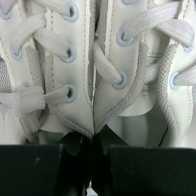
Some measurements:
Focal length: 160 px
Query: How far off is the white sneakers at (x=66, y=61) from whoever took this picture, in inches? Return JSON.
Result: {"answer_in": 3.2}
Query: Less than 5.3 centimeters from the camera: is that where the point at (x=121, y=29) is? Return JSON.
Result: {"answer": false}
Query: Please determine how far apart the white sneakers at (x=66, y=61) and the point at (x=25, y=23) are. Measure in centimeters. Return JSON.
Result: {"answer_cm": 2.7}
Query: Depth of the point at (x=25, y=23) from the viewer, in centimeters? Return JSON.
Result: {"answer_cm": 7.8}
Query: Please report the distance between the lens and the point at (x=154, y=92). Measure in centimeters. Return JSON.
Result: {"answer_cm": 9.8}
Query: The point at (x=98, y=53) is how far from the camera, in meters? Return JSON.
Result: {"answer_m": 0.085}
